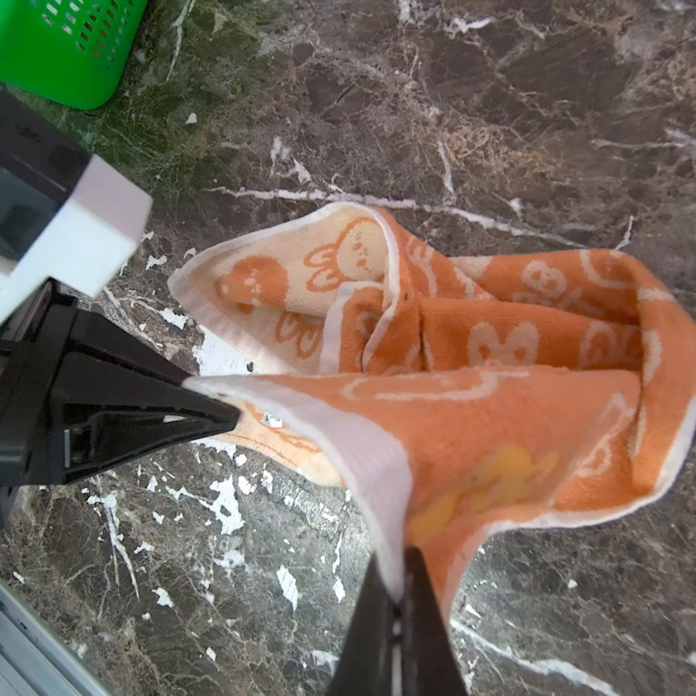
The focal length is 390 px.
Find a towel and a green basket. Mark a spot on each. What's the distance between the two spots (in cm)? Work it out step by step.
Towel: pixel (398, 337), depth ≈ 21.6 cm
Green basket: pixel (54, 47), depth ≈ 27.1 cm
Offset in the image plane ≈ 30.5 cm
Depth offset = 27.1 − 21.6 = 5.5 cm
Distance = √(offset in the image plane² + depth offset²) = √(30.5² + 5.5²) = 31.0 cm
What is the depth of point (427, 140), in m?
0.26
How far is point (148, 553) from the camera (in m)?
0.30
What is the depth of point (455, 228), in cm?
24.9
